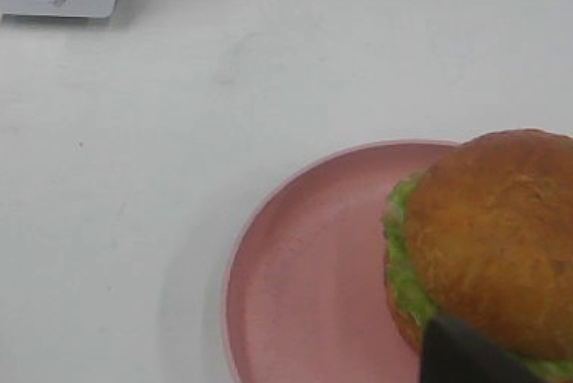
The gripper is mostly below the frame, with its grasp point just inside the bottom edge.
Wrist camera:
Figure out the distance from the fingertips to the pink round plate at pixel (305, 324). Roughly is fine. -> Roughly 27 cm.
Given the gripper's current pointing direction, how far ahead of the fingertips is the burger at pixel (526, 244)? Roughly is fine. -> 17 cm more.
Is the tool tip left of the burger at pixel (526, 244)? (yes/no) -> yes
